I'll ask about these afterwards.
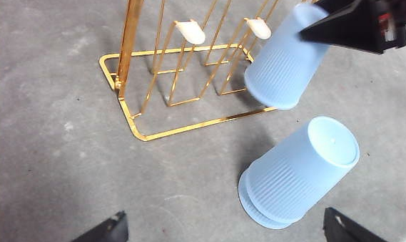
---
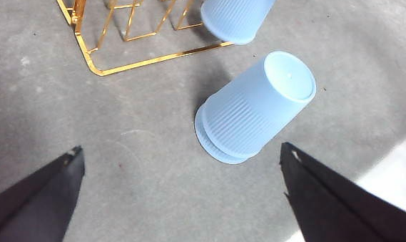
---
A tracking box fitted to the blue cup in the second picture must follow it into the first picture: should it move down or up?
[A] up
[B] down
[B]
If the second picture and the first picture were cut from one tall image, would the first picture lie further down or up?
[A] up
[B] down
[A]
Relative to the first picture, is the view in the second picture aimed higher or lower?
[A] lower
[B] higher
[A]
